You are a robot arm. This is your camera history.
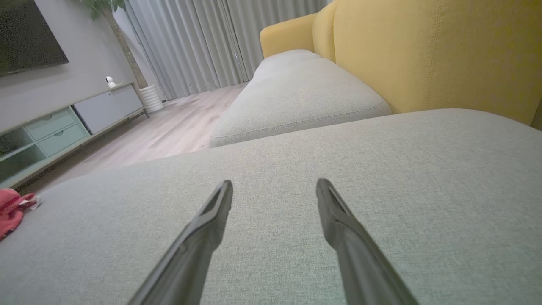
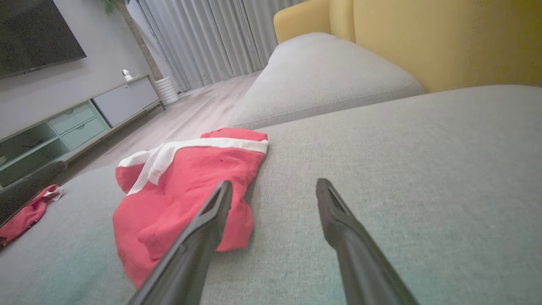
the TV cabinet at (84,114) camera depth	1845 mm
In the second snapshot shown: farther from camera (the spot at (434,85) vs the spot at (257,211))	the spot at (434,85)
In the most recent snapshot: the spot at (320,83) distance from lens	601 mm
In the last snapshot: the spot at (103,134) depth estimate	1986 mm
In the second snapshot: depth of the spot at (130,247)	194 mm
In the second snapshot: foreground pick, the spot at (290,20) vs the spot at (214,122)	the spot at (214,122)
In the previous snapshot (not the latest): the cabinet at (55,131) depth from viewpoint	1703 mm
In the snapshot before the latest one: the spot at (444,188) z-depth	212 mm
